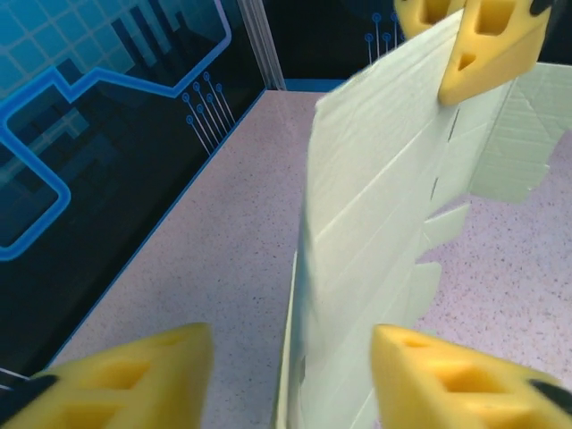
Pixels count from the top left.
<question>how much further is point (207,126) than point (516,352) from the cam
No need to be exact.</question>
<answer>15 inches</answer>
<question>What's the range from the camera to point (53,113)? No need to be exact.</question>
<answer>19 inches</answer>
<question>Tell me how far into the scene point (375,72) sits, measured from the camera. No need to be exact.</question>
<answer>3 inches</answer>
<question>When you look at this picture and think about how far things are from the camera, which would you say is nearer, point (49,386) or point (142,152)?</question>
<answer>point (49,386)</answer>
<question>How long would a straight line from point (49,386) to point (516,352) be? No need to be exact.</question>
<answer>17 inches</answer>
